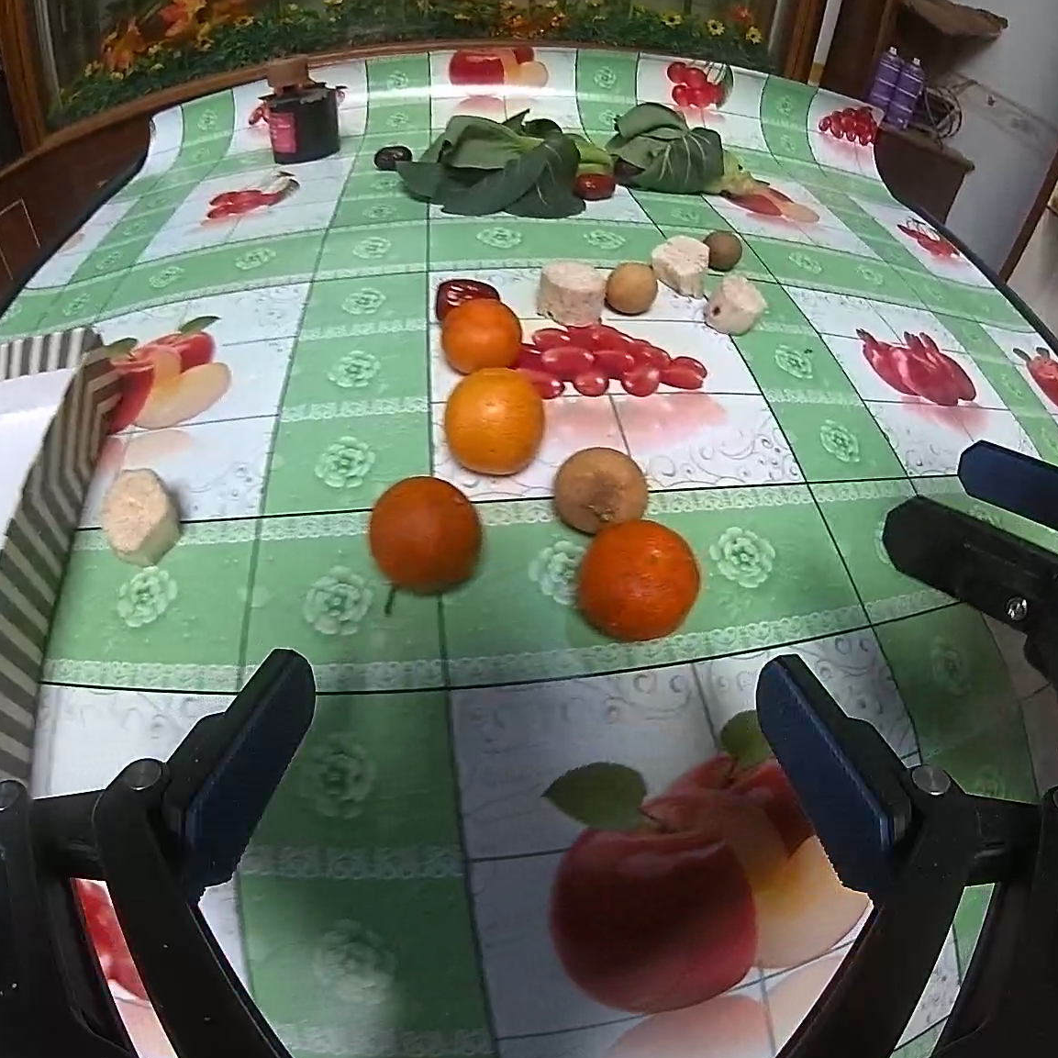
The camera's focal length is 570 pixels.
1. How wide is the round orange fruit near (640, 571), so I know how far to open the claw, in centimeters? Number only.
3.1
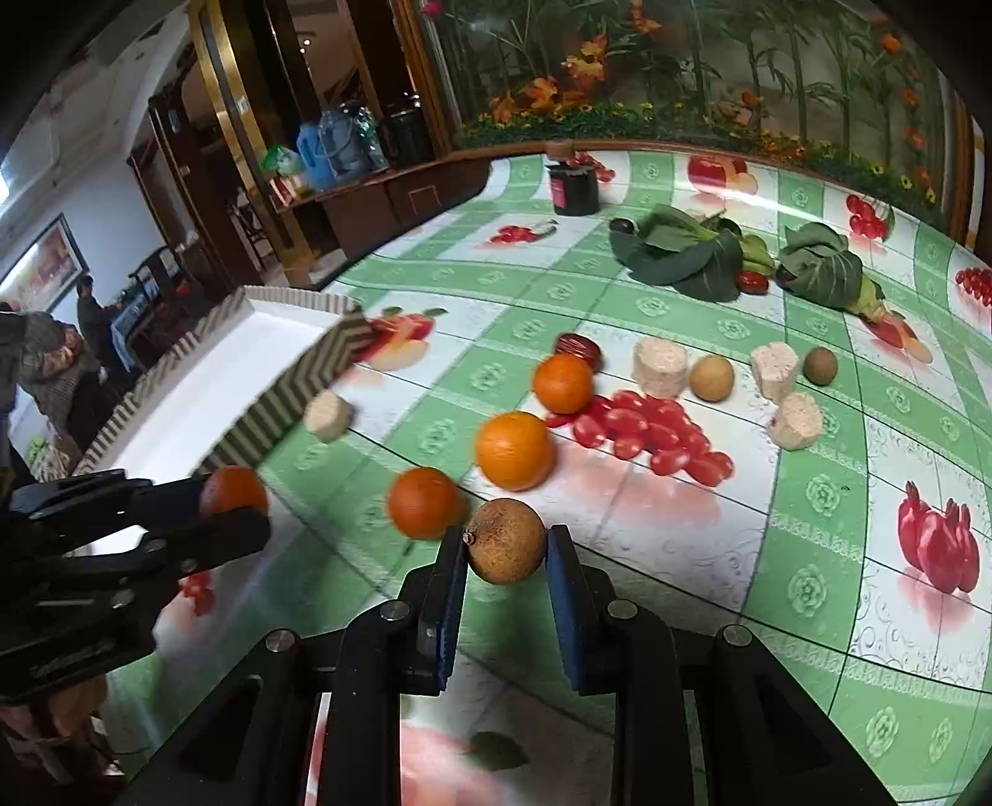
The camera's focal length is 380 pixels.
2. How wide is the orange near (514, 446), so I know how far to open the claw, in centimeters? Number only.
3.2
